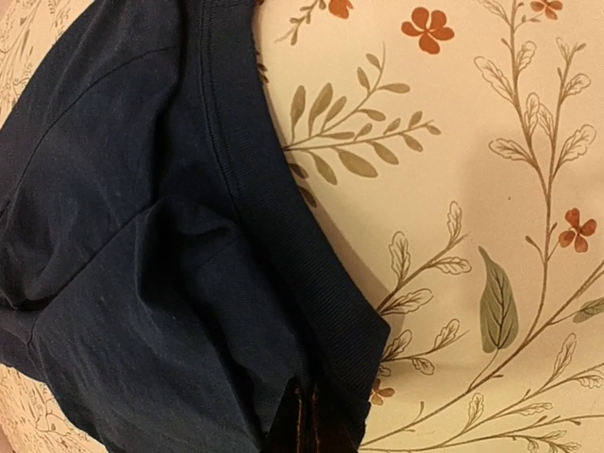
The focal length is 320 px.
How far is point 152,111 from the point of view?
112mm

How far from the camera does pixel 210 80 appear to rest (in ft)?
0.352

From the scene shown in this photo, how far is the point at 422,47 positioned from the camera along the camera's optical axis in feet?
0.284

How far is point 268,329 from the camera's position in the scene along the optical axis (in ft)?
0.338

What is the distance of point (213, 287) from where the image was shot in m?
0.109

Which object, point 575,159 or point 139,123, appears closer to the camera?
point 575,159

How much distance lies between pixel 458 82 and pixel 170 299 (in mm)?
125

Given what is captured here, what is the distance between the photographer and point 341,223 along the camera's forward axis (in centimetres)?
10.2

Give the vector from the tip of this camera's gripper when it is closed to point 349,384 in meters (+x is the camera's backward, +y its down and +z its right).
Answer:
(-0.007, 0.002, 0.014)

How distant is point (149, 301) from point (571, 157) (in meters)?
0.156

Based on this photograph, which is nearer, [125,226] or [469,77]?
[469,77]

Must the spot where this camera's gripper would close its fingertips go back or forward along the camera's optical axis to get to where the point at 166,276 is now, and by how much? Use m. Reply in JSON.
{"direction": "forward", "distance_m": 0.021}

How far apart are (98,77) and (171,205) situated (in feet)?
0.268

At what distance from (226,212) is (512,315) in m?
0.102

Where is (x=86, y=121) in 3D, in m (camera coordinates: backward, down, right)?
(-0.127, -0.050, -0.106)

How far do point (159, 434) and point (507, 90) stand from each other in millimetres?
223

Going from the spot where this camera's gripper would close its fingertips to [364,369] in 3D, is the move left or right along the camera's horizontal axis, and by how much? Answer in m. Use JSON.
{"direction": "right", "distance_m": 0.019}

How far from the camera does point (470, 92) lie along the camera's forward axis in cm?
8.4

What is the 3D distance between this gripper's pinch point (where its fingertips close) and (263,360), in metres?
0.020

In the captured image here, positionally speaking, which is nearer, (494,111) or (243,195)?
(494,111)

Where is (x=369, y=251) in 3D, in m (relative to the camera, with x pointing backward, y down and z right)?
(-0.100, 0.008, 0.021)

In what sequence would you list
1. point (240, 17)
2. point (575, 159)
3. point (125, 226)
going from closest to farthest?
point (575, 159), point (240, 17), point (125, 226)

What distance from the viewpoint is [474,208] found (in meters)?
0.087

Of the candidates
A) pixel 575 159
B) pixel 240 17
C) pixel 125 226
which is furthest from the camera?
pixel 125 226

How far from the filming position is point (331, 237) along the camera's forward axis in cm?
10.4

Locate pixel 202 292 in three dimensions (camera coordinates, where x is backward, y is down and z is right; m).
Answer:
(-0.111, 0.024, -0.037)

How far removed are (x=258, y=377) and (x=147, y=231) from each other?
0.067m
